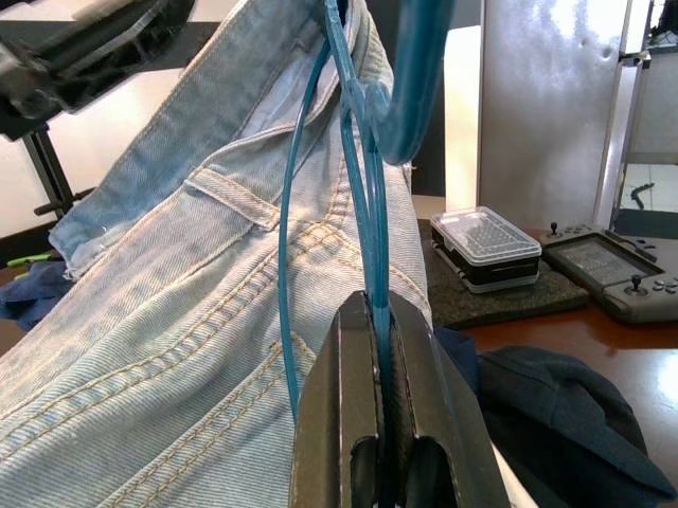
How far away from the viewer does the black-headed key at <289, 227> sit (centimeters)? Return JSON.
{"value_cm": null}
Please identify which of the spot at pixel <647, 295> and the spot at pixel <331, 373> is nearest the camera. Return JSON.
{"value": "spot at pixel <331, 373>"}
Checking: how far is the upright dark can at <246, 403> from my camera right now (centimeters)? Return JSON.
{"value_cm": null}
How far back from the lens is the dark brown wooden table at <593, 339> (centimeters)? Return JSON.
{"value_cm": 40.8}
